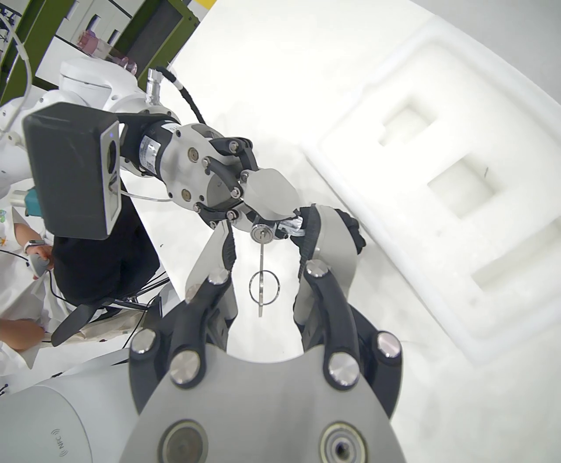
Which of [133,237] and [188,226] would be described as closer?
[188,226]

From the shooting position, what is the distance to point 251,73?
35.1 cm

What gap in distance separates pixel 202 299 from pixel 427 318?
0.936 feet

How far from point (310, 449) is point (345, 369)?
0.02 metres

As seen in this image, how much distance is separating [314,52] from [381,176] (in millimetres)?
226

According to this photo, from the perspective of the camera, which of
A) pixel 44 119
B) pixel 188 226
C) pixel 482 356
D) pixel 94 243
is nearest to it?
pixel 44 119

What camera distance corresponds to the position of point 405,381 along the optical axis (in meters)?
0.25

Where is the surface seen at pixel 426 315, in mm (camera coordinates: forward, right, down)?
(244, 192, 110)

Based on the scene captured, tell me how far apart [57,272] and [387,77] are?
71.6 centimetres

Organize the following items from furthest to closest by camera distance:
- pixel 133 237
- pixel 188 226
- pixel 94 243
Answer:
pixel 133 237, pixel 94 243, pixel 188 226

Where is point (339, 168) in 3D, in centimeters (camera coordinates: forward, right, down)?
(25.2, 8.3, -7.0)

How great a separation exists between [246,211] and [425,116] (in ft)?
0.74

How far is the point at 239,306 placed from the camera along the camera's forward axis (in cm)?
36.2

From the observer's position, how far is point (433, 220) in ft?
0.70

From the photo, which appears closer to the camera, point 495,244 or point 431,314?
point 495,244

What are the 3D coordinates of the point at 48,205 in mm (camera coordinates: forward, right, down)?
(106, -117, -11)

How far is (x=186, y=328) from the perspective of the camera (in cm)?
6.9

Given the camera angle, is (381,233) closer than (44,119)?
No

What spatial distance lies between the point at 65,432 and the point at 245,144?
0.47m

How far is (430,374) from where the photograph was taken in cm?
23.8

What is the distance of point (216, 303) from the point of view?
0.08 meters

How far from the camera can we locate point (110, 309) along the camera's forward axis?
0.76 metres

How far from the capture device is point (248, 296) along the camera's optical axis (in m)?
0.35
